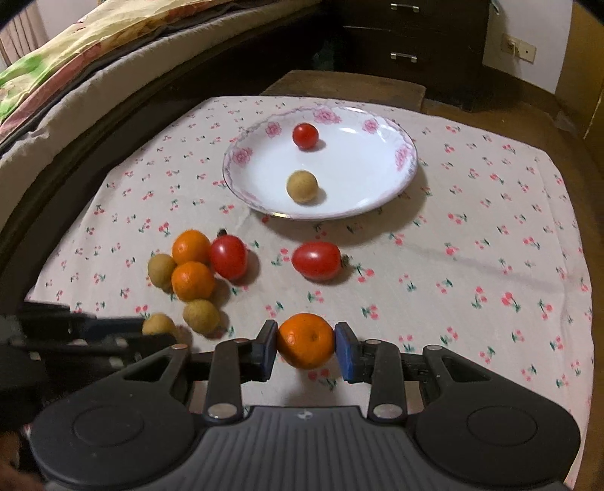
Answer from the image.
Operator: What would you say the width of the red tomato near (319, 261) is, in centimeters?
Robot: Just about 3.3 cm.
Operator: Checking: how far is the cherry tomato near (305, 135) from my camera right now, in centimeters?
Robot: 28.1 cm, roughly.
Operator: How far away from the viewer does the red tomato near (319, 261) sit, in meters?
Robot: Looks like 0.197 m.
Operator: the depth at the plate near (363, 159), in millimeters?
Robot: Estimated at 276 mm.
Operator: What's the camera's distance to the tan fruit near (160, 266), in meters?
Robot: Around 0.211 m.
